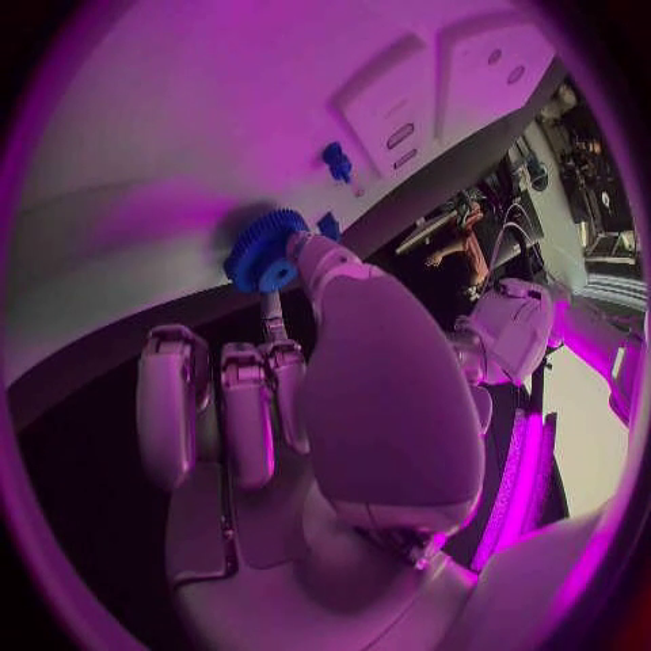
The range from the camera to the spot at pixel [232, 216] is 10.4 cm.
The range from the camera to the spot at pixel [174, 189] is 5.9 cm.
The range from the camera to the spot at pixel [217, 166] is 6.6 cm.
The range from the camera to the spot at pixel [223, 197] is 8.5 cm.
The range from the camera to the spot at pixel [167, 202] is 6.2 cm.
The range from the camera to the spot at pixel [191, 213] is 7.9 cm.
